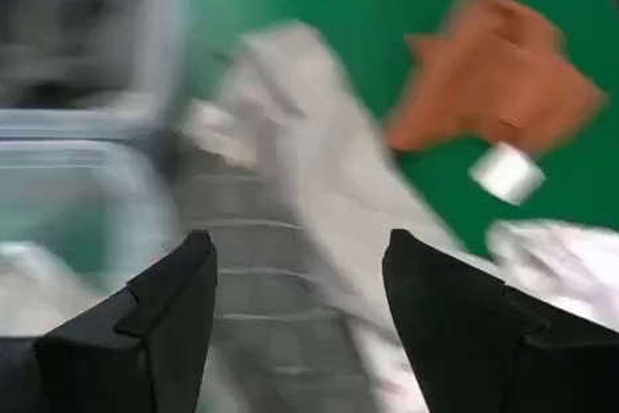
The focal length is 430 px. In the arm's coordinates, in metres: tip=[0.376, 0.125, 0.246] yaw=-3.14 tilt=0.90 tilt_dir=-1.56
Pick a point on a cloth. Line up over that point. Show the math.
Cloth: at (579, 266)
Where the gripper would land: (279, 368)
Offset right in the picture ≈ 0.245 m
Offset up in the picture ≈ 0.079 m
Picture right, in the arm's axes = (cos(yaw), sin(yaw)) = (cos(-3.14), sin(-3.14)) = (-1.000, -0.002)
Picture up, in the arm's axes = (-sin(yaw), cos(yaw)) = (0.002, -1.000)
Move = offset right × picture right + offset up × picture up = 0.245 × (-1.000, -0.002) + 0.079 × (0.002, -1.000) = (-0.245, -0.079) m
Goal = tip + move = (0.376, 0.125) + (-0.245, -0.079) = (0.131, 0.046) m
Distance to move = √((-0.245)² + (-0.079)²) = 0.257 m
Lined up before moving (within 0.02 m)? 0.257 ≥ 0.02, so no
